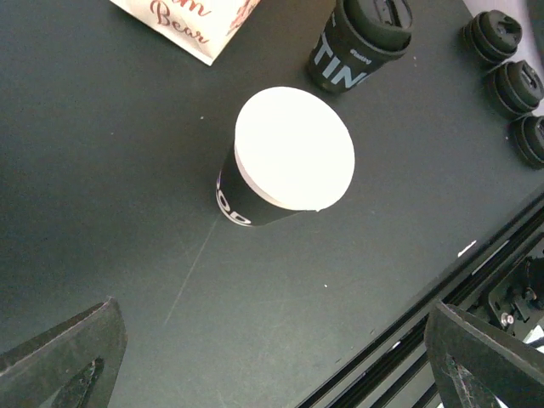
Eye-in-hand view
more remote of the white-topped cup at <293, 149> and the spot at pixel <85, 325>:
The white-topped cup at <293, 149>.
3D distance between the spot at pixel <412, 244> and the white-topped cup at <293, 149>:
23 cm.
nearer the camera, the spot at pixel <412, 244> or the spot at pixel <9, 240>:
The spot at pixel <9, 240>.
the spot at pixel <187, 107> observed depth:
32 cm.
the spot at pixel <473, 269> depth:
41 cm.
